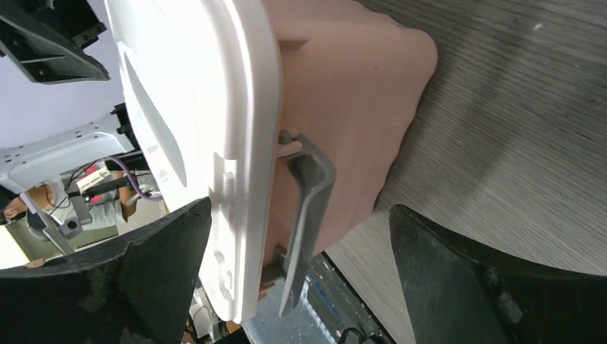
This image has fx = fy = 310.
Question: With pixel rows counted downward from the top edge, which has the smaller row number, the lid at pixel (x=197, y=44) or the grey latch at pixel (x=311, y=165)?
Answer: The lid.

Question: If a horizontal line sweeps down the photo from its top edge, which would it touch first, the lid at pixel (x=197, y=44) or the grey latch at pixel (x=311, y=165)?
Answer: The lid.

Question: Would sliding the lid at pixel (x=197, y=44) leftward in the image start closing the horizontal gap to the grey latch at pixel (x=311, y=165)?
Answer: No.

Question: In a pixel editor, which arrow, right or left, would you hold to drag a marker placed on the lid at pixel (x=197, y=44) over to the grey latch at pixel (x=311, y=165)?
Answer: Right.

